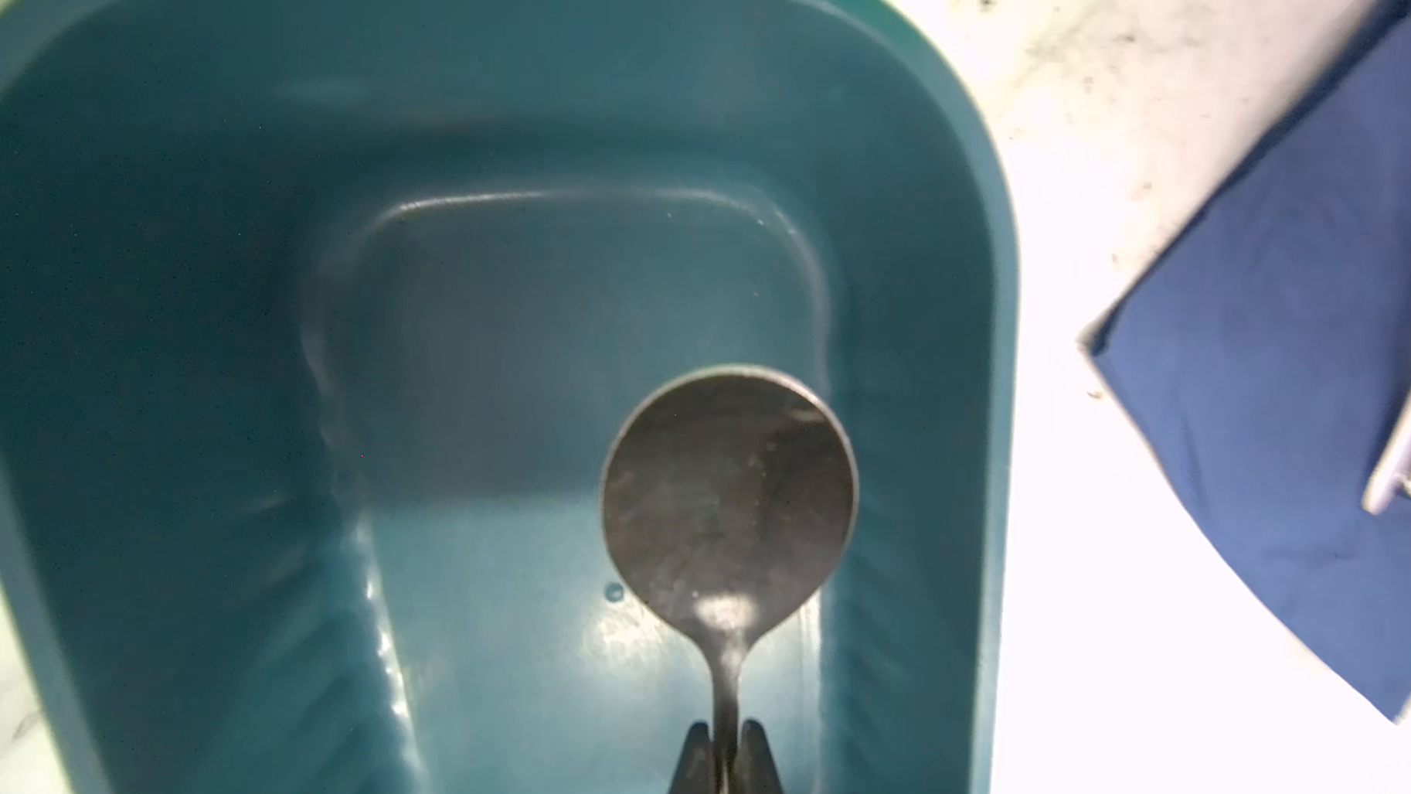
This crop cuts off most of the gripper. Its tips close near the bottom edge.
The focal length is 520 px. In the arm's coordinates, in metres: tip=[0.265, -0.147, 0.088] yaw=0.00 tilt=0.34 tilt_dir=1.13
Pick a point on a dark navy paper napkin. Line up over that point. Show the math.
Dark navy paper napkin: at (1259, 349)
Spot straight below the gripper: (690, 593)
Gap right in the image ≈ 0.197 m
Gap up in the image ≈ 0.070 m
Image right, in the arm's axes = (cos(yaw), sin(yaw)) = (cos(0.00), sin(0.00)) = (1.000, 0.000)
Image up, in the arm's axes = (-sin(yaw), cos(yaw)) = (0.000, 1.000)
Move = gap right × image right + gap up × image up = 0.197 × (1.000, 0.000) + 0.070 × (0.000, 1.000) = (0.197, 0.070) m
Target = tip + move = (0.265, -0.147) + (0.197, 0.070) = (0.462, -0.077) m
Distance to move = √(0.197² + 0.070²) = 0.209 m
Lined up before moving (within 0.02 m)? 0.209 ≥ 0.02, so no
